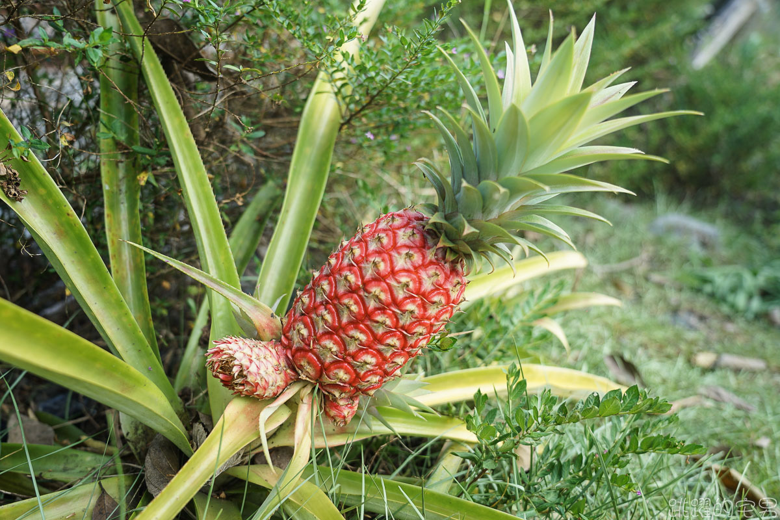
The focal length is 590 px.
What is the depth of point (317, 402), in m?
0.46
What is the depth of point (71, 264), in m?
0.43
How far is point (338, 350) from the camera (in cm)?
43.6
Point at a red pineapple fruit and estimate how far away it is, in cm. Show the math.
Position in the image: (450, 231)
Edges: (251, 394), (617, 75)
Apparent span = √((617 − 251)² + (394 − 75)²) = 486 px
Real span ≈ 35.4 cm
Depth = focal length × real span / apparent span = 590 × 35.4 / 486 = 43.0 cm
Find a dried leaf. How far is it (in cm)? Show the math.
Position in the image: (160, 464)
Edges: (155, 496), (164, 437)
Apparent span = √((164 − 155)² + (496 − 437)²) = 60 px
Real span ≈ 4.6 cm
Depth = focal length × real span / apparent span = 590 × 4.6 / 60 = 45.2 cm
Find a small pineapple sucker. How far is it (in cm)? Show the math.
Position in the image: (251, 366)
Edges: (206, 354), (297, 379)
Apparent span = √((297 − 206)² + (379 − 354)²) = 94 px
Real span ≈ 6.8 cm
Depth = focal length × real span / apparent span = 590 × 6.8 / 94 = 42.7 cm
